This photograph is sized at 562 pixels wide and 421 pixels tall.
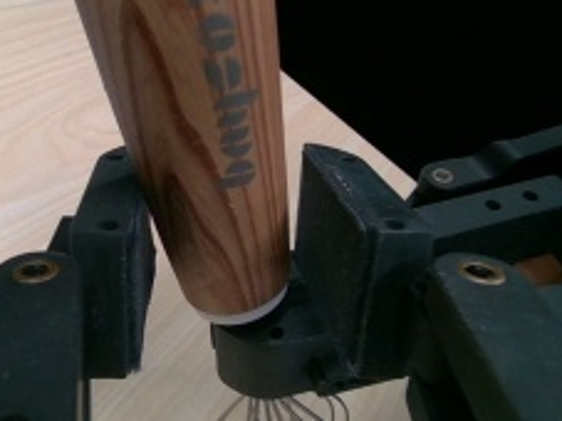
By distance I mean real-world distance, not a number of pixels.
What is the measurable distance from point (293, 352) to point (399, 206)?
0.04m

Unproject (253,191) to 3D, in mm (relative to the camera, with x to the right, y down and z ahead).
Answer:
(-5, -3, 87)

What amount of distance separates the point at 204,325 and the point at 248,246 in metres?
0.17

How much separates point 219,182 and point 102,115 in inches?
9.68

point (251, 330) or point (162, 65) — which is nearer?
point (162, 65)

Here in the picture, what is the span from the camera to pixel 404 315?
0.283 ft

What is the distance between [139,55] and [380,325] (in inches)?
2.16

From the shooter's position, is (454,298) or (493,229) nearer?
(454,298)

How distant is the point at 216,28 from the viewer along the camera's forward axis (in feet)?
0.23

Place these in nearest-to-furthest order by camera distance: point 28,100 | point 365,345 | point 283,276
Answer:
point 365,345
point 283,276
point 28,100

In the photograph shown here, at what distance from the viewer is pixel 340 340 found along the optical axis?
0.09 meters

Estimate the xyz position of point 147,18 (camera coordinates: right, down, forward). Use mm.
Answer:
(-18, -25, 68)

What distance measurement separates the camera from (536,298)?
7.4 centimetres

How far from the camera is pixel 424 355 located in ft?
0.27

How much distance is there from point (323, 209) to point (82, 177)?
0.663 feet

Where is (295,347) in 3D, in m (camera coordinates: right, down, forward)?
(0.002, 0.028, 0.114)

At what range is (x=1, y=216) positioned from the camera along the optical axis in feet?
0.74

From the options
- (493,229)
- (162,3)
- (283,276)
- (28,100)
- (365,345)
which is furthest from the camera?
(28,100)

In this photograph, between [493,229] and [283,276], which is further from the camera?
[493,229]

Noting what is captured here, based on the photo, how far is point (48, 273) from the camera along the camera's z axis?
7.1cm

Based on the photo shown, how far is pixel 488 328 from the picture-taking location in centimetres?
6.8

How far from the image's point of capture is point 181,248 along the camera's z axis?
0.305 feet
